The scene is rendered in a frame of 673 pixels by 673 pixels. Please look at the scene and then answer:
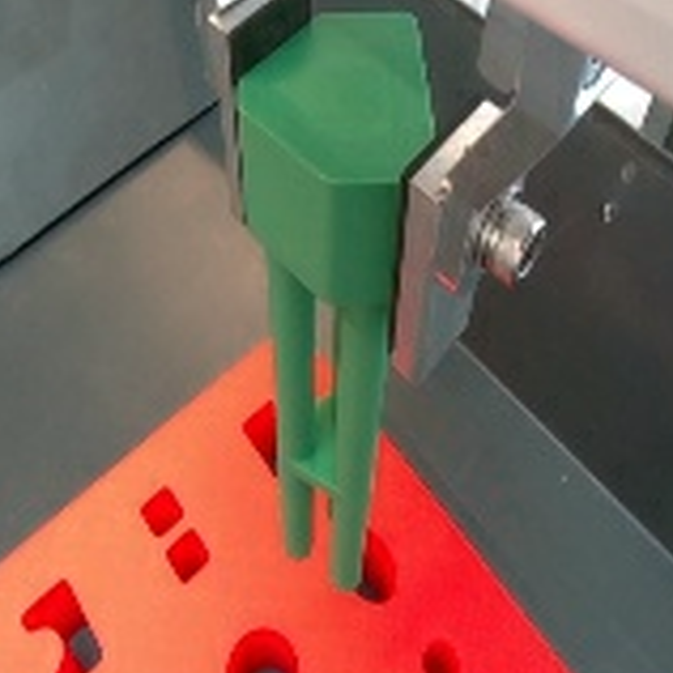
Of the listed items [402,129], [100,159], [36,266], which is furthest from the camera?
[100,159]

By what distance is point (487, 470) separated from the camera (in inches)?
16.90

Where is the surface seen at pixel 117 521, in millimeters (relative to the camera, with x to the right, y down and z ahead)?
(-117, 74, 346)

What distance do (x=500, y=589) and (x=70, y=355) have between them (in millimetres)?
305

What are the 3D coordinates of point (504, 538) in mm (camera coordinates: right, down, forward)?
(103, 94, 408)

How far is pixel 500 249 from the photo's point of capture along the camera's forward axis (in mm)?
112

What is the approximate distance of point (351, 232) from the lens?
123 mm

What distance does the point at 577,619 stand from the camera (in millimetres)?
387

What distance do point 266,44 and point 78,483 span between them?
13.10 inches

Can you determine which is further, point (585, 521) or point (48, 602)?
point (585, 521)

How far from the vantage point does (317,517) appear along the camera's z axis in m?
0.35

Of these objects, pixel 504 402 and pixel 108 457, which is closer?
pixel 108 457

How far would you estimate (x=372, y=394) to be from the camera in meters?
0.16

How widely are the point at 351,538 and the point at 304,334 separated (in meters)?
0.06

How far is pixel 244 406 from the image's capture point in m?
0.38

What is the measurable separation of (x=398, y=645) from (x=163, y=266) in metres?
0.28

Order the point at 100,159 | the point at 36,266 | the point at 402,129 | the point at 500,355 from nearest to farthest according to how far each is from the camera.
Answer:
the point at 402,129 → the point at 500,355 → the point at 36,266 → the point at 100,159

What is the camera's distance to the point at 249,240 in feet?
1.68

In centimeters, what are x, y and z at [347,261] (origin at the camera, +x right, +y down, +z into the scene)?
(0.2, -1.0, 12.7)

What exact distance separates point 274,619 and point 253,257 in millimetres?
234

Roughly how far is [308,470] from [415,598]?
16.3cm

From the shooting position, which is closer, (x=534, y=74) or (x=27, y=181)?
(x=534, y=74)

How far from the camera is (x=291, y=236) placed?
13.2cm
